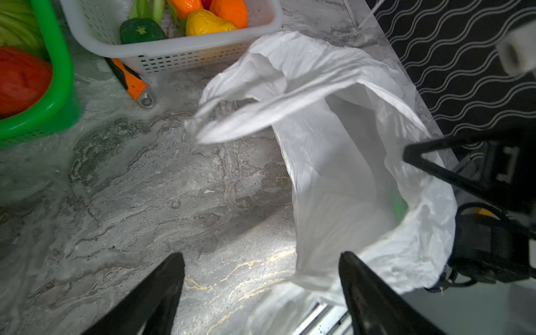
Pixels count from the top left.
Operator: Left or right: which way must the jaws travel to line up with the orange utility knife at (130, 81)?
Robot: left
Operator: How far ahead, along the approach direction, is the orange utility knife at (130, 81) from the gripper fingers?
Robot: approximately 0.249 m
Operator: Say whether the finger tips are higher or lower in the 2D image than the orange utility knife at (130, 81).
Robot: lower
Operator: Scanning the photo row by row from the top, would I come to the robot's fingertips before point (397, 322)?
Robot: yes
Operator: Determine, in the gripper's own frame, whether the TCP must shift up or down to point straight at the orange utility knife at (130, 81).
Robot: up
